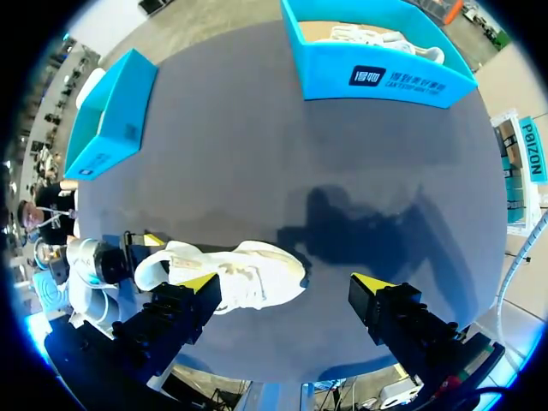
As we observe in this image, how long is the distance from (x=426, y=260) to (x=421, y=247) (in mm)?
35

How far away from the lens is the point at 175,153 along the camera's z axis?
0.315 meters

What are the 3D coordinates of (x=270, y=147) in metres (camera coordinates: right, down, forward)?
(-0.027, -0.108, 0.296)

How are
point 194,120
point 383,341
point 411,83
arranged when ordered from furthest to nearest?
point 194,120
point 411,83
point 383,341

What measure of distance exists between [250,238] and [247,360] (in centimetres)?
30.8

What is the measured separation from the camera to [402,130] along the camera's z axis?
0.272 metres

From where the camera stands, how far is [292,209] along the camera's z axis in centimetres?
29.5

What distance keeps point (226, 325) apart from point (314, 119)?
1.458 feet

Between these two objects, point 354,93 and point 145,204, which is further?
point 145,204

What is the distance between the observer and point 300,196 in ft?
0.964

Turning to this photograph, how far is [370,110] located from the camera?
0.277 meters

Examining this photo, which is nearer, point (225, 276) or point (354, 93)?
point (225, 276)

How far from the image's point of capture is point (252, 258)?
0.801ft

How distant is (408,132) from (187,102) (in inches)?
18.85

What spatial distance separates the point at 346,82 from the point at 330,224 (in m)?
0.243

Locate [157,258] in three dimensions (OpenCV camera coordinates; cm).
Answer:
(-20.7, 7.7, 23.1)

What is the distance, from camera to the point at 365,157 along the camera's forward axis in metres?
0.282

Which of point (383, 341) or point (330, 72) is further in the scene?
point (330, 72)

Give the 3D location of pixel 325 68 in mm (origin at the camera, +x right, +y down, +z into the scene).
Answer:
(58, -205, 197)

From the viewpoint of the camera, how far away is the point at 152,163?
32.1cm

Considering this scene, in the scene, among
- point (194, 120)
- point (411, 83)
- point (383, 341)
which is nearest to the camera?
point (383, 341)

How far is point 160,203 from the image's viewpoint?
320mm

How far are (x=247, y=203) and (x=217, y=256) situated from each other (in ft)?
0.340
